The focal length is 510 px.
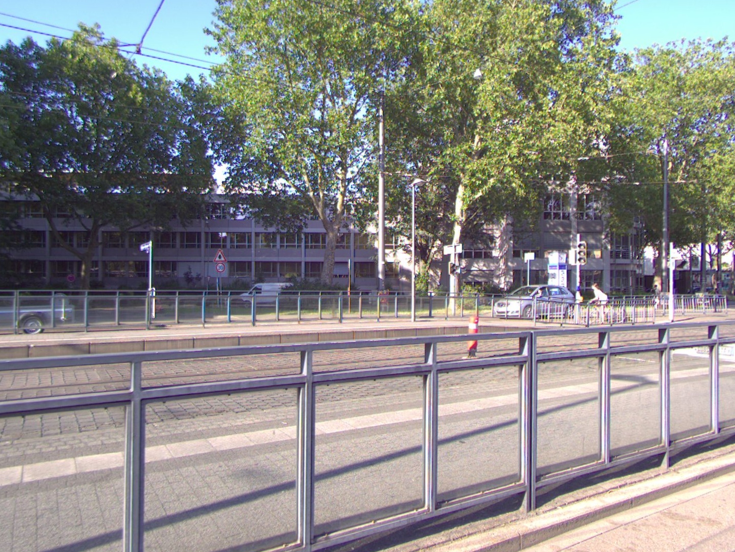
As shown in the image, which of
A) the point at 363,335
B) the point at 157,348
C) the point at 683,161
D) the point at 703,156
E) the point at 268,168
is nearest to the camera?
the point at 157,348

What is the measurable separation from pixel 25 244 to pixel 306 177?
35.8 metres

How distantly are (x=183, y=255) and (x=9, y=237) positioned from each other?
16584mm

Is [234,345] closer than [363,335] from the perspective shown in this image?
Yes

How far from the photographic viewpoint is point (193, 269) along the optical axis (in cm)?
5454

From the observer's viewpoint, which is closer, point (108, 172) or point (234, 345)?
point (234, 345)

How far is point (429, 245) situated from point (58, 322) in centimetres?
4925

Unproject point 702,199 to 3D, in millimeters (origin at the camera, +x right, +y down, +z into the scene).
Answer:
(26290, -5800, 41836)

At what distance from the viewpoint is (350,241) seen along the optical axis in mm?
56731

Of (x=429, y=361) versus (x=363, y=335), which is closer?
(x=429, y=361)

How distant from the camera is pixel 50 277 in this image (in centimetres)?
5223

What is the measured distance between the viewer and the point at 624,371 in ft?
23.2

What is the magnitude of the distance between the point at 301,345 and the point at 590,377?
258 inches

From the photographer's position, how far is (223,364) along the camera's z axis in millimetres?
8841

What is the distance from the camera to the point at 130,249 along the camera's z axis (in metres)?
53.5

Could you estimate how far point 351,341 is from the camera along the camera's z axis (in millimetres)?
12378

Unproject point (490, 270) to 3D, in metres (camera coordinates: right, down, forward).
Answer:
(14.04, -0.65, 59.13)

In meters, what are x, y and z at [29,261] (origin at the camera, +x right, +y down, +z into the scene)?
(-38.73, -1.53, 55.48)

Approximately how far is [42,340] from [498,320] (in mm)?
12801

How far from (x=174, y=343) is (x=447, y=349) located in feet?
19.2

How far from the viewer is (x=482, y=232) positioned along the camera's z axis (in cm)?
5043

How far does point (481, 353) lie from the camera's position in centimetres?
1068

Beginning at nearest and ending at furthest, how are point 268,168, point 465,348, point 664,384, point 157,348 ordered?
point 664,384 → point 157,348 → point 465,348 → point 268,168
